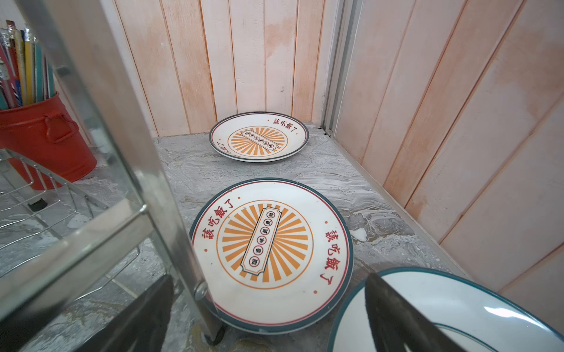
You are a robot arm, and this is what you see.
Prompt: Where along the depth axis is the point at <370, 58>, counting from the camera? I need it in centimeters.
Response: I'd estimate 37.6cm.

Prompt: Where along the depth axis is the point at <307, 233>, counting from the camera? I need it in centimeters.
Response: I'd estimate 23.8cm.

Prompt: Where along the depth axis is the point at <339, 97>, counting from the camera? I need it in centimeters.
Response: I'd estimate 46.5cm.

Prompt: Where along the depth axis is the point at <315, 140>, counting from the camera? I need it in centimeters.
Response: I'd estimate 42.5cm.

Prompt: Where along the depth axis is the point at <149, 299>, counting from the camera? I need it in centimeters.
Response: I'd estimate 7.3cm.

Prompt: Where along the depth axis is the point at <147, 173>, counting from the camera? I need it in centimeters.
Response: I'd estimate 7.8cm.

